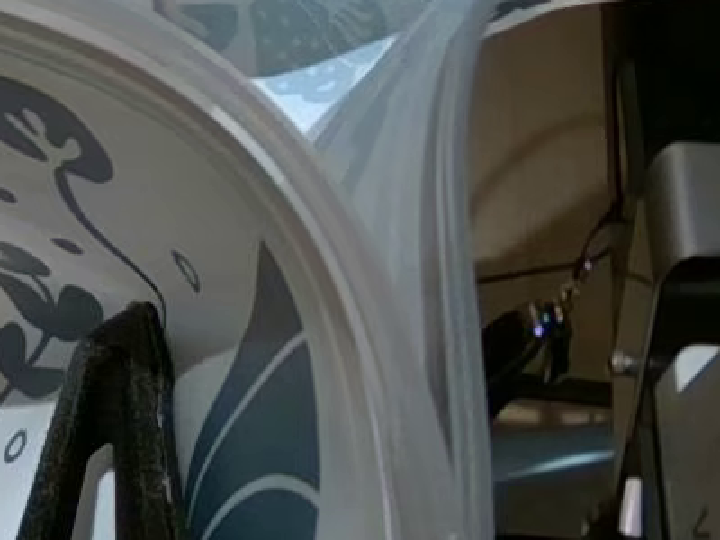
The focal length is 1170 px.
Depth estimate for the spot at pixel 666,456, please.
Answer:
approximately 436 millimeters
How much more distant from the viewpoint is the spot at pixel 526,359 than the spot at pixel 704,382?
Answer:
approximately 171 millimeters
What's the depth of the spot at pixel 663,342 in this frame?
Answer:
approximately 462 millimeters
